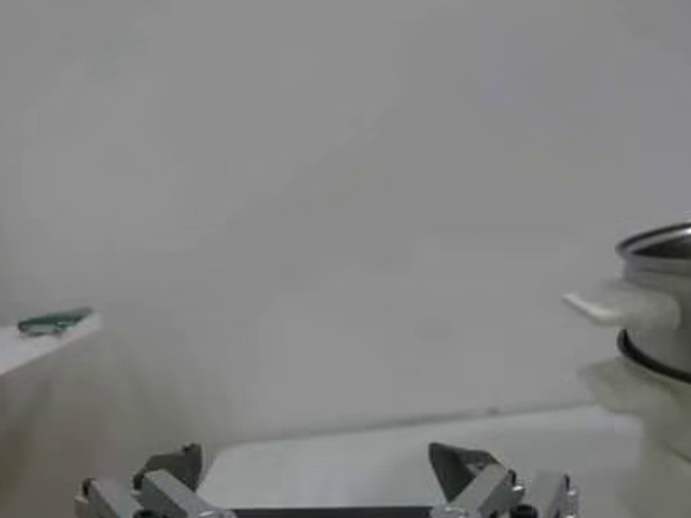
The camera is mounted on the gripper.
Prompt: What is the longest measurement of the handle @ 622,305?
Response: The object referred to as the handle @ 622,305 is roughly 2.9 inches long.

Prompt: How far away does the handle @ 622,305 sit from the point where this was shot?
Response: From the lens, the handle @ 622,305 is about 13.9 inches away.

